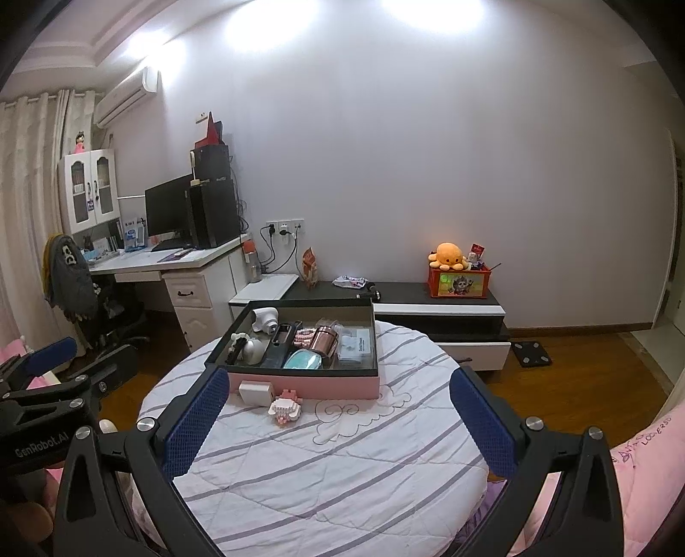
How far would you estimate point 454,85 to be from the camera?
102.7 centimetres

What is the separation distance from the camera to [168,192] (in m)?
1.418

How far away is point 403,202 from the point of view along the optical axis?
4.532ft

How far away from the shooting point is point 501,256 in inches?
54.28

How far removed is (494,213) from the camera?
4.228 feet

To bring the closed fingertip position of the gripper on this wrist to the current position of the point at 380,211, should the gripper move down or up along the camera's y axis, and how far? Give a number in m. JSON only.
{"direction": "up", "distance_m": 0.501}

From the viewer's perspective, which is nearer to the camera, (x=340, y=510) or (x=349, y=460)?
(x=340, y=510)

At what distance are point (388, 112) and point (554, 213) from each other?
1.189m

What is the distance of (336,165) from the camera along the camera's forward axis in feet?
4.456

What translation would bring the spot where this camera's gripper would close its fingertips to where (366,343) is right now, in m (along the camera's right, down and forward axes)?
(0.050, 0.051, 0.325)

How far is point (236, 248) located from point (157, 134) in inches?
49.53

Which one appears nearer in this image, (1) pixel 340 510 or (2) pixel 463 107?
(1) pixel 340 510

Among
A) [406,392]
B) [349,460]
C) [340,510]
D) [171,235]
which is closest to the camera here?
[340,510]

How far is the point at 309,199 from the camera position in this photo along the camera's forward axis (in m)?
1.464

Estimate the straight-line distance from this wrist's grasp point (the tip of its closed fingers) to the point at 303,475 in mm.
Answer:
229

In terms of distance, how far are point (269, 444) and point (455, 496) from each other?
0.246 metres

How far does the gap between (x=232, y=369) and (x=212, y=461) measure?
0.494 feet

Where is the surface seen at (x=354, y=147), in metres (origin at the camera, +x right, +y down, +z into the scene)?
(0.093, -0.807, 1.297)

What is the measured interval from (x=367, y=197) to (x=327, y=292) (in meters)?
0.583

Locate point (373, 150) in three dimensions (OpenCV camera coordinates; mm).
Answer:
(195, -785, 1287)

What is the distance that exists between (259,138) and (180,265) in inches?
34.53

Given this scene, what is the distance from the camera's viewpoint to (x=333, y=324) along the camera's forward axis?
531 mm

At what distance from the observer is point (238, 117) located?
130.3cm

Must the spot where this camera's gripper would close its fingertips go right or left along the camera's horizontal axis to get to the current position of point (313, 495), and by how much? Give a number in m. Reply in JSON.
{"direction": "left", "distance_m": 0.028}

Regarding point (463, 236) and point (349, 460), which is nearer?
point (349, 460)

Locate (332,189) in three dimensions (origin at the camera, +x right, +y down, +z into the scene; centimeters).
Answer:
(-2.6, -59.1, 141.8)

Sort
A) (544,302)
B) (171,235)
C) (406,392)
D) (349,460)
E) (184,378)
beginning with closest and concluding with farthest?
(349,460)
(406,392)
(184,378)
(544,302)
(171,235)
